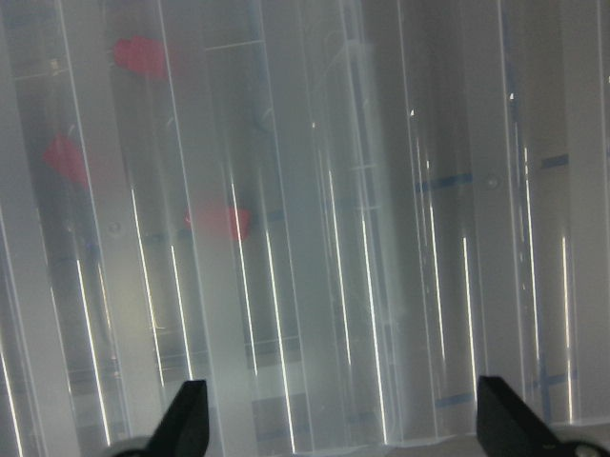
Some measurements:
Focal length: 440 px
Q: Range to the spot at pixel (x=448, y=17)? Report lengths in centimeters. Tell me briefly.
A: About 45.0 centimetres.
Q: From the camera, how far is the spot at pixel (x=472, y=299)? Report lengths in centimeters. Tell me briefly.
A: Roughly 48.0 centimetres.
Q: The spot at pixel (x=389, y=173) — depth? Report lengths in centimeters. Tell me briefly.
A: Estimated at 46.4 centimetres.
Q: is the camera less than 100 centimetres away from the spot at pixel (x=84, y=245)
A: Yes
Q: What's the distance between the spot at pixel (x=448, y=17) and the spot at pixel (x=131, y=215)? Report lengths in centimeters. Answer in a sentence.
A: It's about 38.5 centimetres.
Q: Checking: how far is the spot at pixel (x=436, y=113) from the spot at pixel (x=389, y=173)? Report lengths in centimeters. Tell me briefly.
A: Just about 7.9 centimetres.
